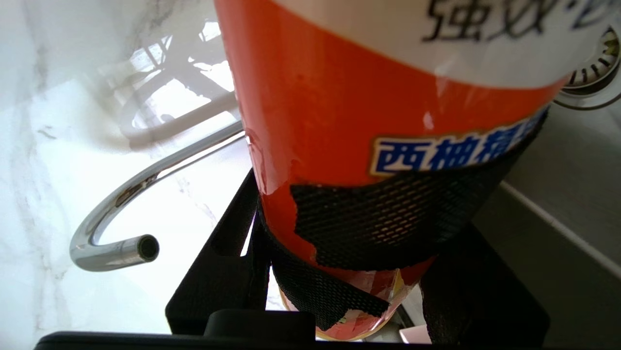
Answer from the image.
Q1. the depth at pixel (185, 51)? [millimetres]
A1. It's 406 millimetres away.

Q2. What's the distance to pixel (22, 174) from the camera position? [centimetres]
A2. Estimated at 42 centimetres.

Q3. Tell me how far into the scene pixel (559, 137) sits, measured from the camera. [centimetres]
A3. Depth: 35 centimetres.

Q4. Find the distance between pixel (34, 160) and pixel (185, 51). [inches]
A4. 10 inches

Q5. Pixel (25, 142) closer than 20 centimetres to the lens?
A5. no

